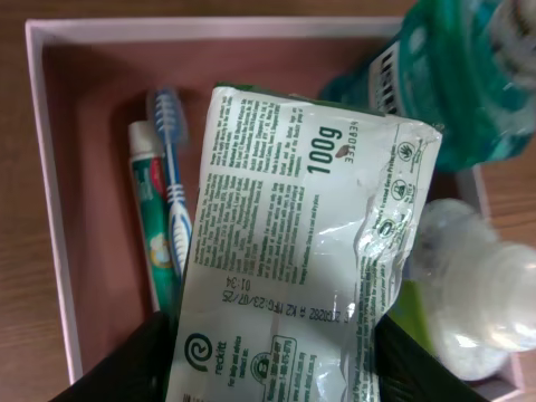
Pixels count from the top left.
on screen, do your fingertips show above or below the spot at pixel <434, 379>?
Above

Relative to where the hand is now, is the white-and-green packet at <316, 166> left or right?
Right

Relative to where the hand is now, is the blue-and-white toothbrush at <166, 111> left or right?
Left

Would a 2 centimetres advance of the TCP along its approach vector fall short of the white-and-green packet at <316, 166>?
No

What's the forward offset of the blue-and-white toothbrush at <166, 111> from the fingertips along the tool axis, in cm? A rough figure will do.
14 centimetres

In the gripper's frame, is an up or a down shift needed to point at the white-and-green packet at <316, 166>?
Up

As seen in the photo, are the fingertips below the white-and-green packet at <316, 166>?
Yes

